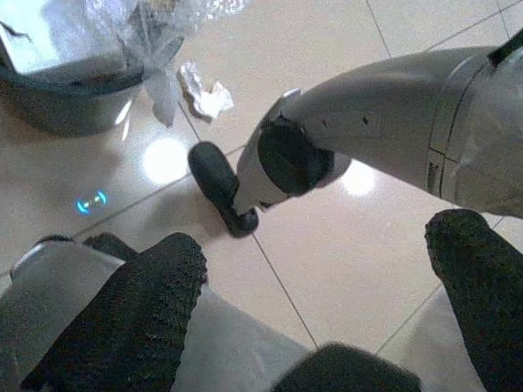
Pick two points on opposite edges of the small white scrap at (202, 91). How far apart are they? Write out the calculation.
Real size ≈ 9.4 cm
Edges: (180, 69), (222, 111)
Size in the image = √((222 - 180)² + (111 - 69)²) = 59 px
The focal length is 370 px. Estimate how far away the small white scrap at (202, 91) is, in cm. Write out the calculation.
Distance from the camera = focal length · real size / size in the image = 370 · 9.4 / 59 = 58.9 cm
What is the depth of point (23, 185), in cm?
51.1
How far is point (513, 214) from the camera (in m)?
0.199
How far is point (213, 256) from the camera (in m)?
0.641
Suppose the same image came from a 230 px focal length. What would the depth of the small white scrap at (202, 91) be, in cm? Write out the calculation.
Distance from the camera = focal length · real size / size in the image = 230 · 9.4 / 59 = 36.6 cm
